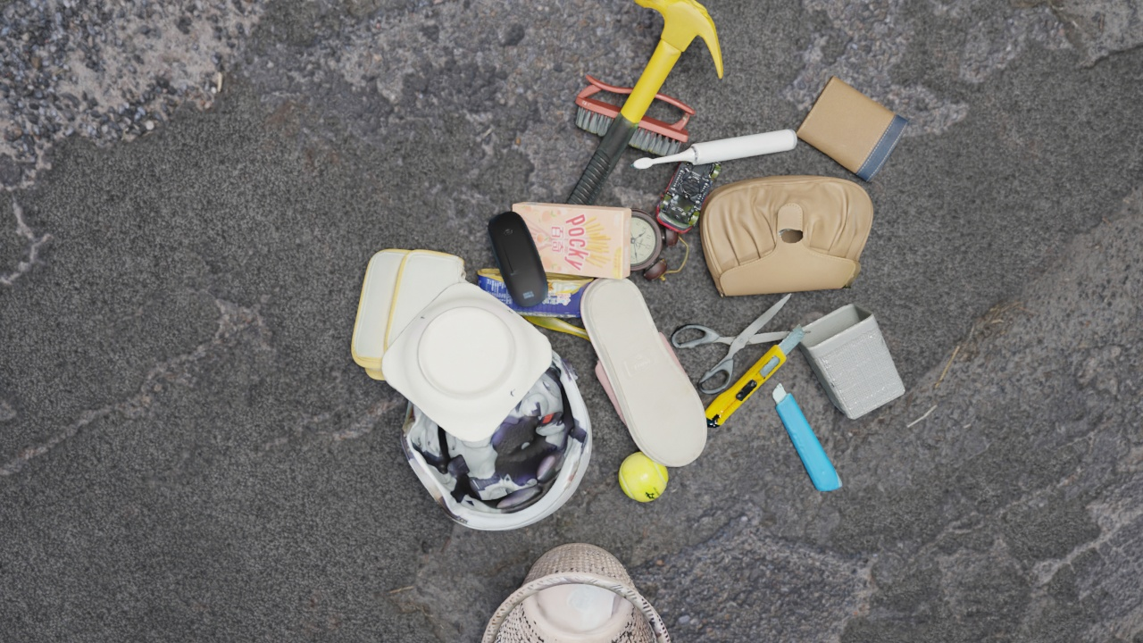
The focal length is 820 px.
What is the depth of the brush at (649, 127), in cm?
101.4
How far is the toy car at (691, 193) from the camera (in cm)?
101.8
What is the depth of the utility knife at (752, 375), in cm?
105.4
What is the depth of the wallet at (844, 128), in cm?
102.4
